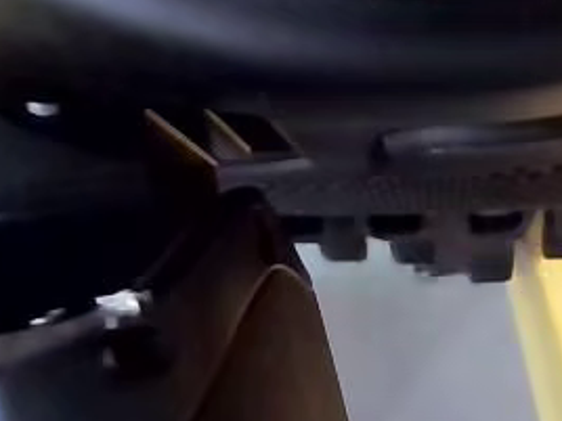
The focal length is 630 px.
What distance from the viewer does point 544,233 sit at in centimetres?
10.2

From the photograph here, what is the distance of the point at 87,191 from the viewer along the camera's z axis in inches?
2.73

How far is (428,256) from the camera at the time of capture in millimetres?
110

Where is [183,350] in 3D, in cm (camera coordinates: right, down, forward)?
(-0.9, 1.3, 5.9)

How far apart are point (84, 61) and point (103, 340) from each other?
0.081 ft

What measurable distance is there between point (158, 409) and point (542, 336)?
17.4 centimetres

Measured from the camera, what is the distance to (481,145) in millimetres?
61

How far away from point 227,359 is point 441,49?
1.41 inches

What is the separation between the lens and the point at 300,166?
0.236 ft

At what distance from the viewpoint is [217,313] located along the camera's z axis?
6.4 centimetres

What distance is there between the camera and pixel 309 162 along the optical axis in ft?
0.231

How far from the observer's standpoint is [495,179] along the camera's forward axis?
0.068 metres

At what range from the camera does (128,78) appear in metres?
0.062

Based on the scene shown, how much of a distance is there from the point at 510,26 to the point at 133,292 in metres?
0.039

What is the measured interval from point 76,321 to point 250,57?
26mm

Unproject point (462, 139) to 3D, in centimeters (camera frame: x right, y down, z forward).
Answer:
(1.7, -0.7, 6.1)

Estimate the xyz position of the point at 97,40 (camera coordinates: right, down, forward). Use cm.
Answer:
(-1.5, -1.4, 6.0)
